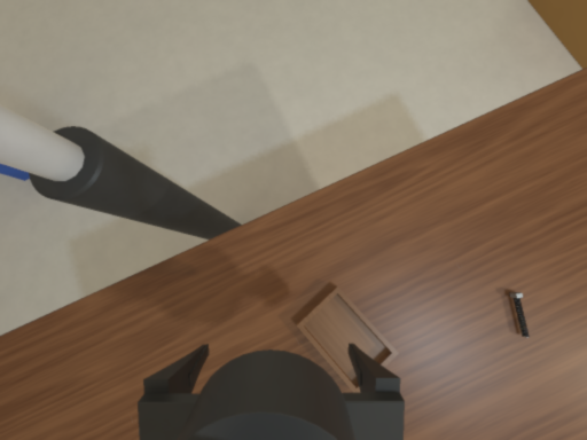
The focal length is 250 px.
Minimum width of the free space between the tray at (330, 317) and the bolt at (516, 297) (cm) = 12 cm
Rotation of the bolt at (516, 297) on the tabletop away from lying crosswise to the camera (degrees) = 85°
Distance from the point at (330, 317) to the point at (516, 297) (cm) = 18 cm
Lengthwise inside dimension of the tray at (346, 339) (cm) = 7 cm
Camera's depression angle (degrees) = 79°
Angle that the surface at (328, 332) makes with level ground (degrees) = 0°
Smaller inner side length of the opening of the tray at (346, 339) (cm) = 5 cm
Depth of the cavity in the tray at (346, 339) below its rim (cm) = 1 cm
